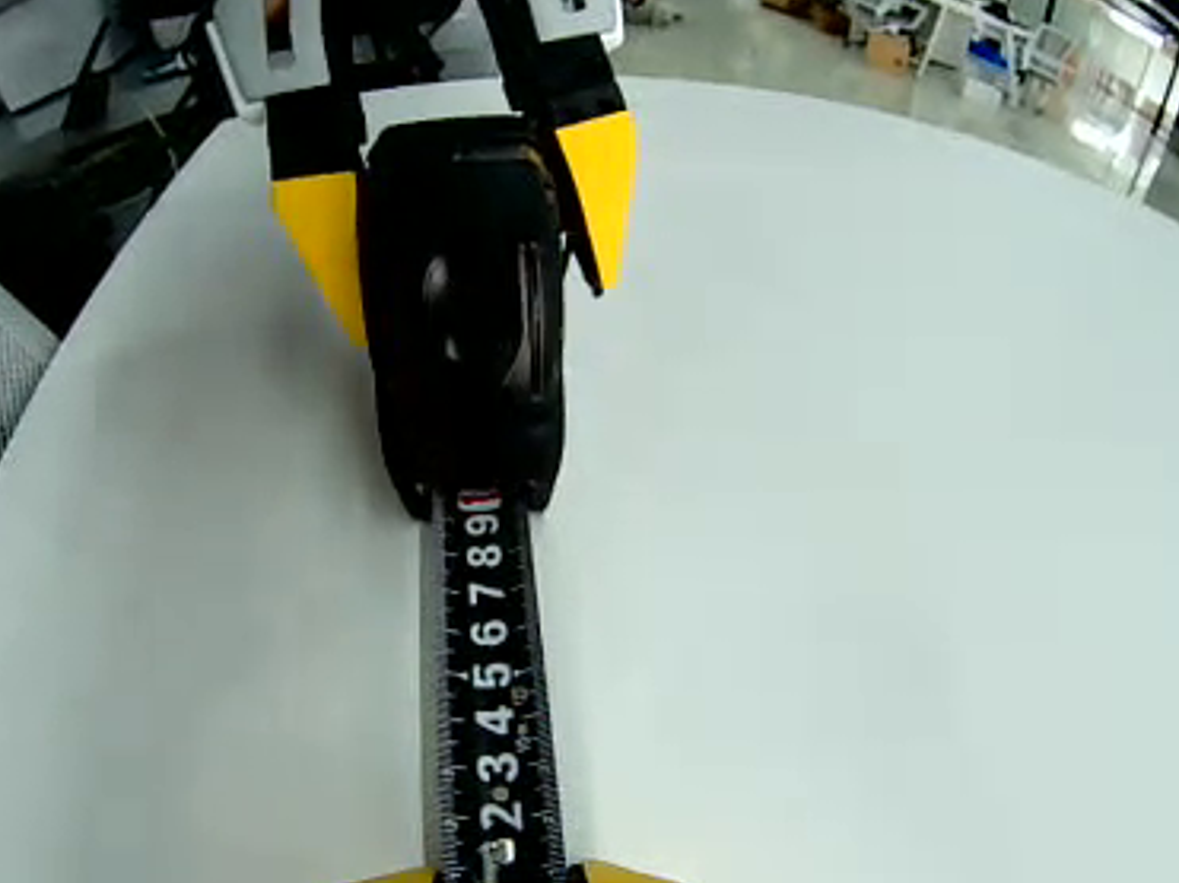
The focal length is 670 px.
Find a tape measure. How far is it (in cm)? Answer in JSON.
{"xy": [497, 827], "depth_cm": 11.8}
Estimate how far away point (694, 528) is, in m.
0.170
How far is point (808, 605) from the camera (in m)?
0.155
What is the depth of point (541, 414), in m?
0.156
